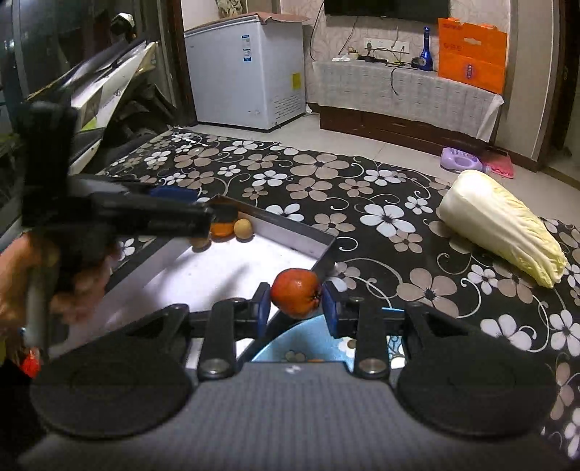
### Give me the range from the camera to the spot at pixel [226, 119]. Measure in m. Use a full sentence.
Seen from the camera, the spot at pixel [226, 119] lies at a depth of 2.016 metres.

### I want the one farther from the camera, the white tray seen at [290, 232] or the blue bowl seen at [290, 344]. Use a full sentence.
Seen from the camera, of the white tray seen at [290, 232] and the blue bowl seen at [290, 344] the further one is the white tray.

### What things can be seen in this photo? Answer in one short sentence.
There are two black grippers, small round fruits, a white tray, a blue bowl or plate, a flowered tablecloth, a pale yellow bundle, a white freezer-like box and an orange box.

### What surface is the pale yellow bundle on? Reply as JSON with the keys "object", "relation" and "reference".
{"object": "pale yellow bundle", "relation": "on", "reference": "table with a dark flowered cloth"}

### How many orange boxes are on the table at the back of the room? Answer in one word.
One

